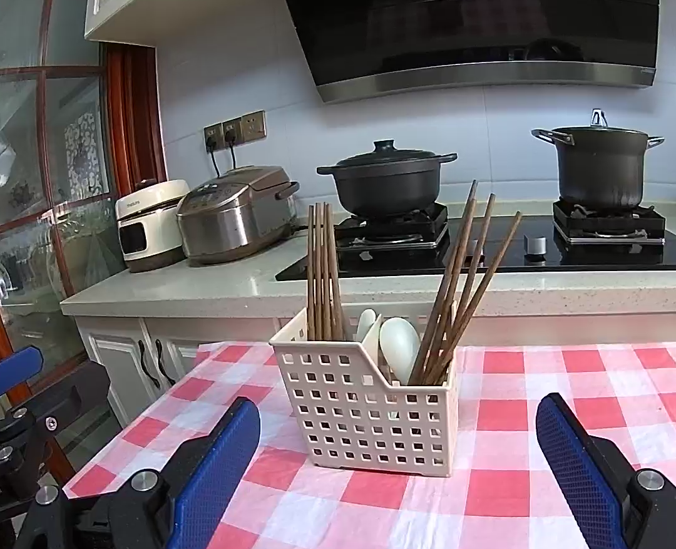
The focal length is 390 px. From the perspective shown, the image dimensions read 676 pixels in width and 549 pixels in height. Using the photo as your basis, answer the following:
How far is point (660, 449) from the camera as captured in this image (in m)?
0.246

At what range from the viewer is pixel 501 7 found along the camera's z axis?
67.4cm

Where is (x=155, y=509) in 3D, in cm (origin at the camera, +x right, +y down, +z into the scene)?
(-4.1, 4.8, 6.4)

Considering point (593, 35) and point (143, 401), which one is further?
point (143, 401)

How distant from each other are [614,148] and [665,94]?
1.693 ft

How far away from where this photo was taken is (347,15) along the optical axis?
79.3 centimetres

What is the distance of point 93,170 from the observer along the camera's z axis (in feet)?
4.097

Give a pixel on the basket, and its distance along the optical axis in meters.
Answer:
(372, 419), 0.310 meters

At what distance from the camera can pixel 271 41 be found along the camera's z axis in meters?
1.080

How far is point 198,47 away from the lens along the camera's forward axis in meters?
1.176

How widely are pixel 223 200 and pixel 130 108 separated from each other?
2.782ft

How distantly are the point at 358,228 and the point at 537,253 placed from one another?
36.0 cm

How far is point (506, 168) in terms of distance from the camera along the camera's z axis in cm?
96.0

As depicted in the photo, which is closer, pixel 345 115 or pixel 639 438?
pixel 639 438

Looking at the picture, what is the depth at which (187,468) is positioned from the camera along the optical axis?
0.079 meters

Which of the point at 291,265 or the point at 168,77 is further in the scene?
the point at 168,77

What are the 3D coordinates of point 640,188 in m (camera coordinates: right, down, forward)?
(0.569, -0.180, 0.564)

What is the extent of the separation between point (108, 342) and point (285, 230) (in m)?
0.586
